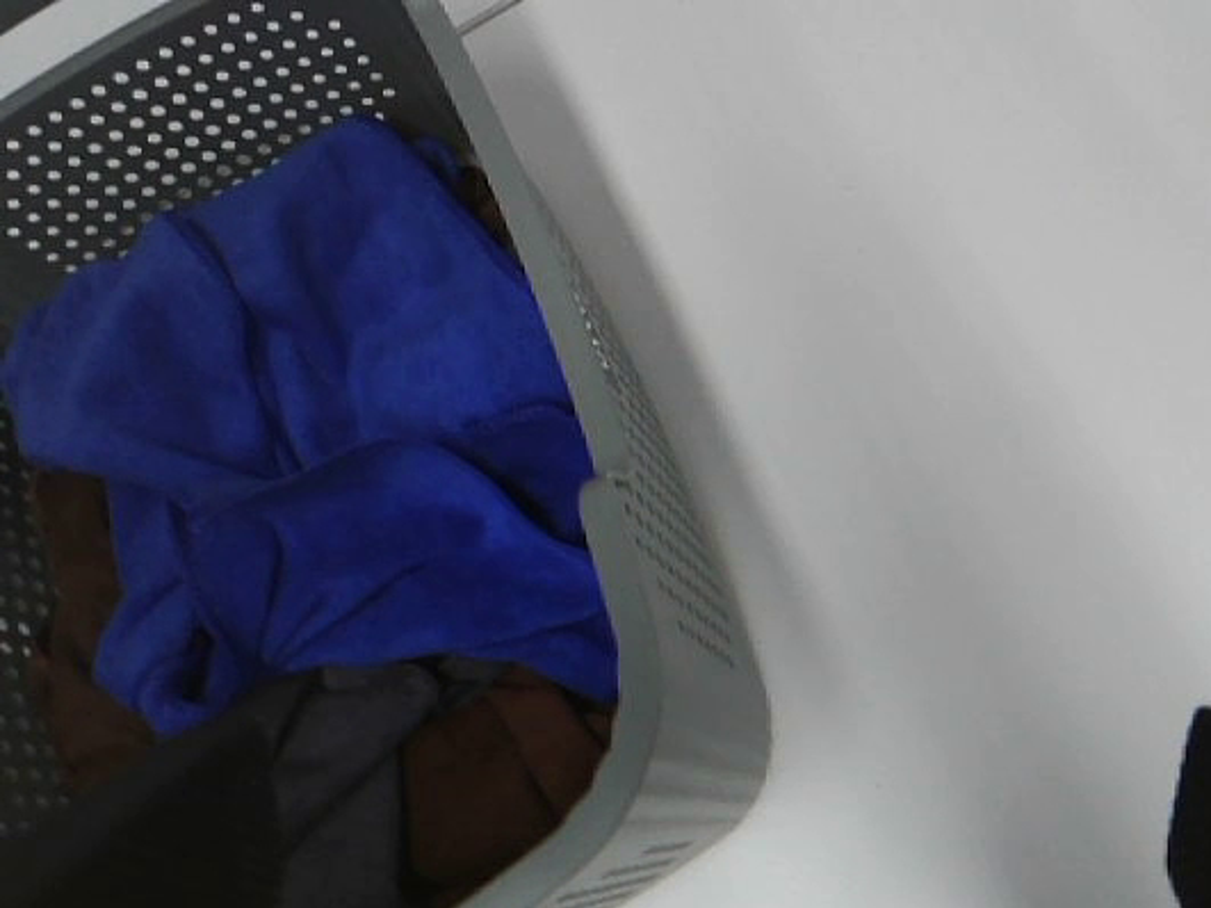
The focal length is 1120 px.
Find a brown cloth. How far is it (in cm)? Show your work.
Location: (498, 769)
Endpoints: (409, 840), (585, 702)
Apparent span = sqrt((585 - 409)^2 + (840 - 702)^2) = 224 px
Real span ≈ 7.5 cm
Depth = focal length * real span / apparent span = 1120 * 7.5 / 224 = 37.5 cm
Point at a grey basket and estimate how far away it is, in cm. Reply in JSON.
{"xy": [194, 96], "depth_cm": 47.1}
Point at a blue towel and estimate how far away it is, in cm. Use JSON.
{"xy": [311, 393], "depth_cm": 44.5}
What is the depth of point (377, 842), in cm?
38.1
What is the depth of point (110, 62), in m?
0.445
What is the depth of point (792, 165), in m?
0.502
